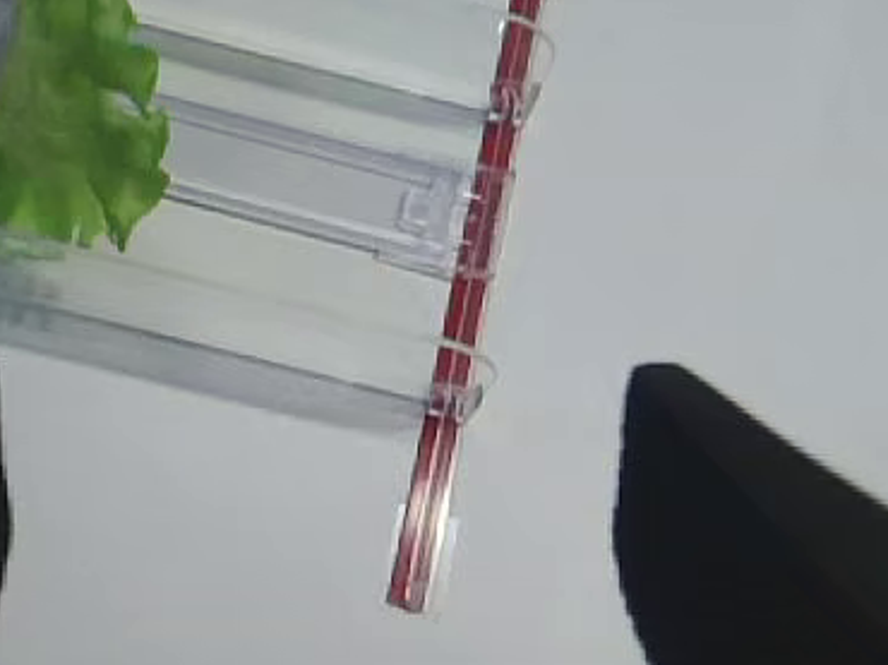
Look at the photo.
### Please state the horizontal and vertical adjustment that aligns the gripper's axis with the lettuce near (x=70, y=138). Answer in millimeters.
Go 65 mm left and 36 mm down.

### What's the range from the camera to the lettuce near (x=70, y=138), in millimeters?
Roughly 311 mm.

